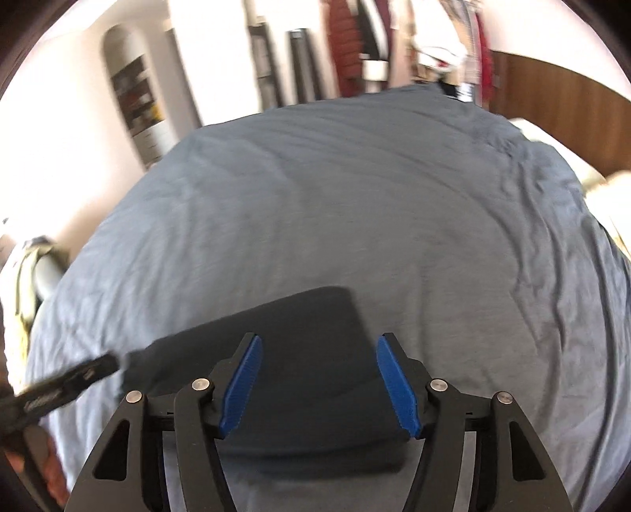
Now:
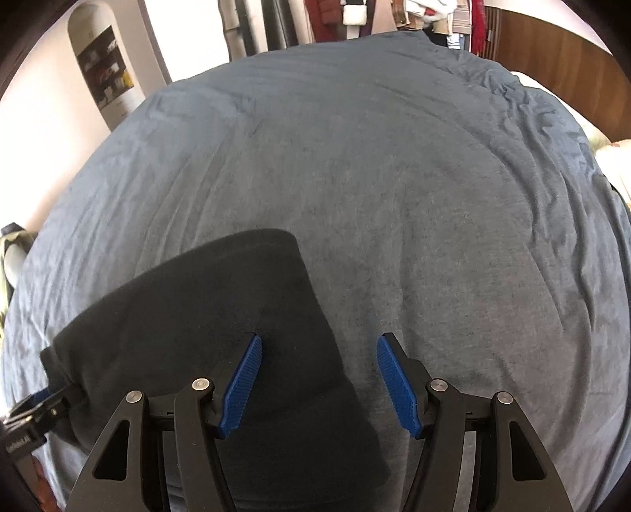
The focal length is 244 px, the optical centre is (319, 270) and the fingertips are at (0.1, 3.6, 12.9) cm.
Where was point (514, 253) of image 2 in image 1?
[499, 298]
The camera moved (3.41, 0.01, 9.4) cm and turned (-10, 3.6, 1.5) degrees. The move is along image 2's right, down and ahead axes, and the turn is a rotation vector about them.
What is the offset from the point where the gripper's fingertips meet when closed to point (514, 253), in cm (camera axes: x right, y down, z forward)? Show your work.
Same point in image 1: (499, 298)
Lens distortion: large, but it mostly cancels out here
Without the rotation = (499, 298) rotated by (10, -3.6, -1.5) degrees = (476, 251)
Disparity in x = 476 − 514 = -38 px
Pixels from centre = 476 − 319 = 157 px
Depth = (focal length × move right − pixels from centre × move ahead) / disparity = (244 × 3.41 − 157 × 9.4) / (-38) = (832.04 − 1475.8) / (-38) = -643.76 / (-38) = 16.9 cm
Right of the camera ≈ 17.7 cm
Down from the camera ≈ -1.6 cm
Offset = (right, down, depth) − fingertips = (17.7, -1.6, 16.9) − (0.1, 3.6, 12.9) = (17.6, -5.2, 4.0) cm
Between the fingers? no
